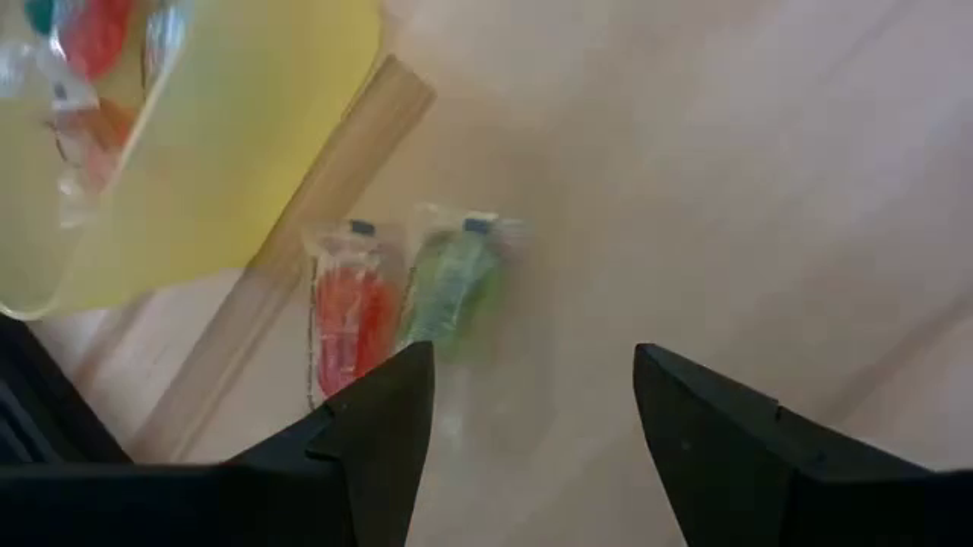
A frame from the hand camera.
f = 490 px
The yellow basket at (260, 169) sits 10 centimeters from the gripper's fingertips.
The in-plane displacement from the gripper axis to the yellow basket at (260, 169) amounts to 8 centimeters to the left and 4 centimeters up.
